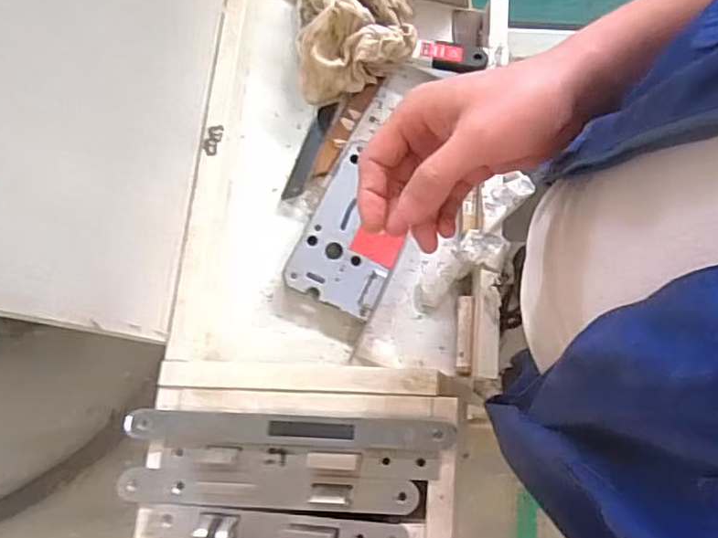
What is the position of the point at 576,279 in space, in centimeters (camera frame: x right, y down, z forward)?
(12.9, 0.6, 35.5)

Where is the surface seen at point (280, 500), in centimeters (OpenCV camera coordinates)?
(-5.0, 15.6, 44.8)

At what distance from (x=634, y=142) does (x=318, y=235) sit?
299 mm

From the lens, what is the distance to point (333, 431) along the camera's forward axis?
0.447 metres

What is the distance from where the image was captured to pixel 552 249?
410 mm

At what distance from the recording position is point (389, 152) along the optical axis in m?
0.361

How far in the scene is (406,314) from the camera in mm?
535

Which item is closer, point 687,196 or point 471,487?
point 687,196

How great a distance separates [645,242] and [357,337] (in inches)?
11.50

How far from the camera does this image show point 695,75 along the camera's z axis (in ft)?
0.754

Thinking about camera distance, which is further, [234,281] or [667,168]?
[234,281]

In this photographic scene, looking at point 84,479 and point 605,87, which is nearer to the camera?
point 605,87

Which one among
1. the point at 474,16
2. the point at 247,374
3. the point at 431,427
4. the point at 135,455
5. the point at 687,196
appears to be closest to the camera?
the point at 687,196

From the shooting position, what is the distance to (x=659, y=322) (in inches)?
9.40

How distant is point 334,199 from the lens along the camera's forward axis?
1.733 feet

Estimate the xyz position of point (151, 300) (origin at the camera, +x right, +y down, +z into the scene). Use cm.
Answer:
(-14.2, 2.1, 47.7)

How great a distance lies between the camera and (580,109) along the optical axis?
340mm

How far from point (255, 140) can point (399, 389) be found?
248 mm

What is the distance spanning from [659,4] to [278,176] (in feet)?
1.088

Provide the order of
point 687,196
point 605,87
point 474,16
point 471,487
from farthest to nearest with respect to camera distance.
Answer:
1. point 471,487
2. point 474,16
3. point 605,87
4. point 687,196

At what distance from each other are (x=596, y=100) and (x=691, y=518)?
22.4 centimetres

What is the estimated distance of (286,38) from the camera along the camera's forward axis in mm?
571
